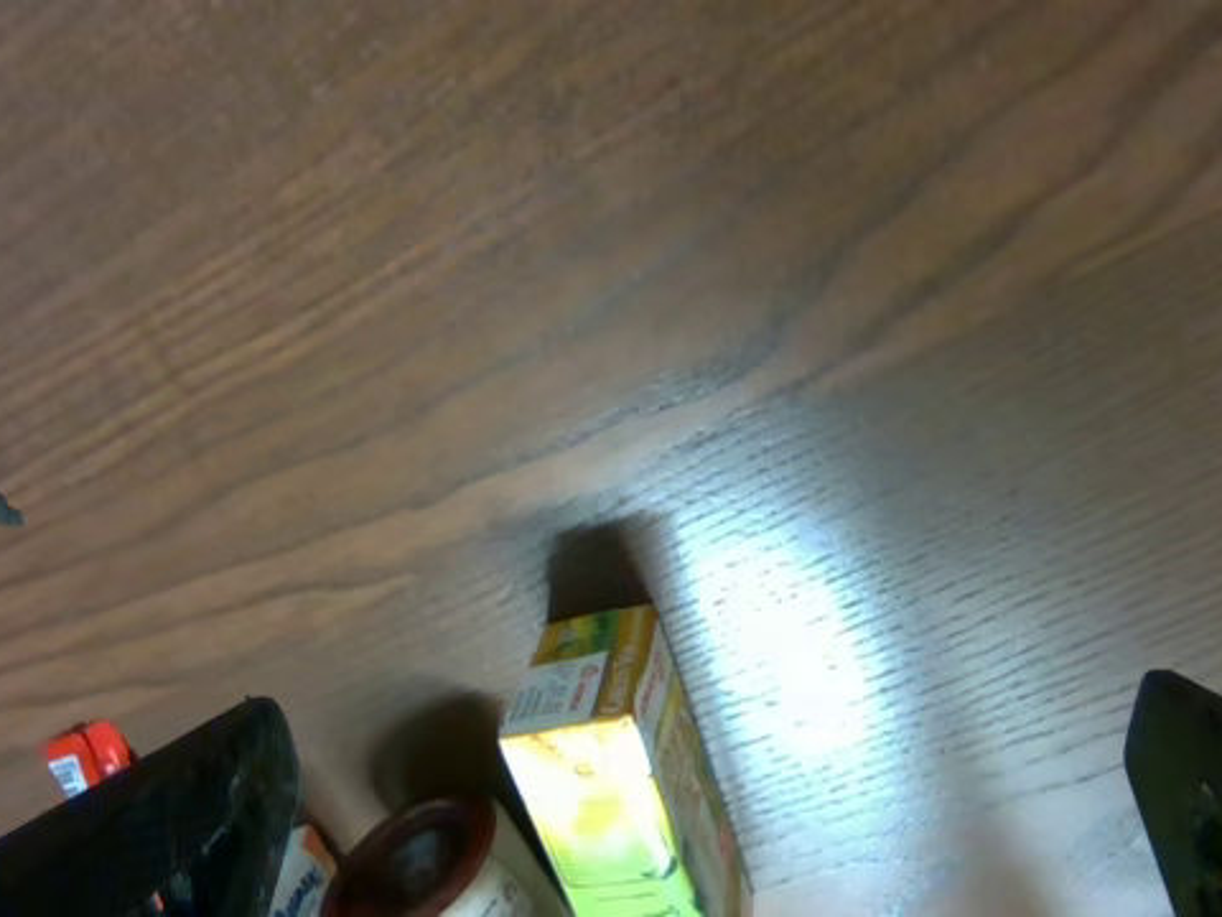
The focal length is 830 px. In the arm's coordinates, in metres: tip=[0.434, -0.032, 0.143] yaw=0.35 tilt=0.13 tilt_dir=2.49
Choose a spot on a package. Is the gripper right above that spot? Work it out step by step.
Package: at (602, 737)
Spot straight below the gripper: (731, 411)
Error right in the image ≈ -0.030 m
Error up in the image ≈ -0.074 m
Image right, in the arm's axes = (cos(yaw), sin(yaw)) = (cos(0.35), sin(0.35)) = (0.939, 0.343)
Image up, in the arm's axes = (-sin(yaw), cos(yaw)) = (-0.343, 0.939)
Move = error right × image right + error up × image up = -0.030 × (0.939, 0.343) + (-0.074) × (-0.343, 0.939) = (-0.003, -0.080) m
Target = tip + move = (0.434, -0.032) + (-0.003, -0.080) = (0.431, -0.112) m
Length of the move = √((-0.003)² + (-0.080)²) = 0.080 m
Lined up (within 0.02 m)? 0.080 ≥ 0.02, so no
